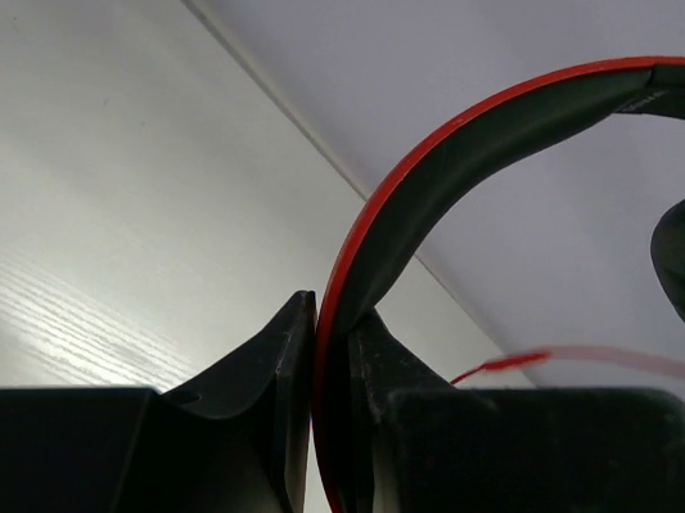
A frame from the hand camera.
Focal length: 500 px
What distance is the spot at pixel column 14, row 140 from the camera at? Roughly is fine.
325 millimetres

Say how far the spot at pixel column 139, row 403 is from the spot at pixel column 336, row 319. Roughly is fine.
79 millimetres

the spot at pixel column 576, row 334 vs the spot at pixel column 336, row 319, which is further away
The spot at pixel column 576, row 334

